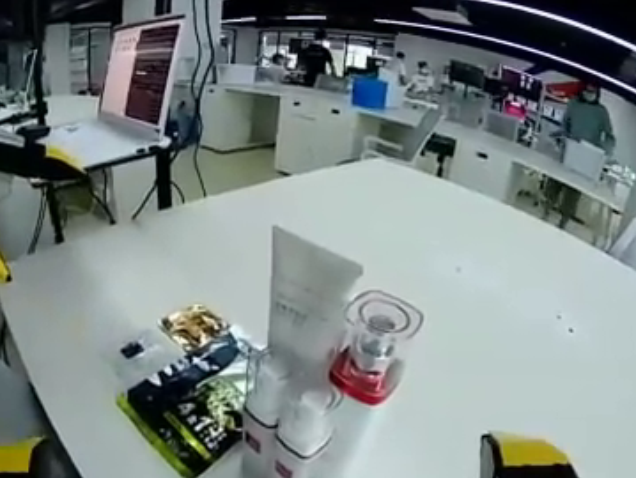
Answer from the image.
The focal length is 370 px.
Farther one, the laptop screen at (x=139, y=73) or the point at (x=341, y=305)? Answer in a sentence.
Answer:
The laptop screen at (x=139, y=73) is further.
Which sits further from the lens, the point at (x=456, y=25) or the point at (x=98, y=45)? Tell me briefly.
Answer:
The point at (x=456, y=25), by depth.
What's the range from the camera to the tube at (x=310, y=294) in inches? Tell me briefly.
Answer:
Roughly 8.2 inches from the viewpoint.
Is the point at (x=126, y=416) nearer than 5 inches to the camera or not? True or false?
Answer:
false
checking depth order, the red-collared bottle at (x=374, y=356) or the point at (x=68, y=38) nearer the camera? Answer in a sentence.
Answer:
The red-collared bottle at (x=374, y=356) is nearer.
How far off is the point at (x=385, y=220) from whoever took this picture in inches? Tell me briefly.
Answer:
About 30.0 inches.
Is distance camera to the point at (x=362, y=234) smaller than 20 inches? True or false?
Answer:
false
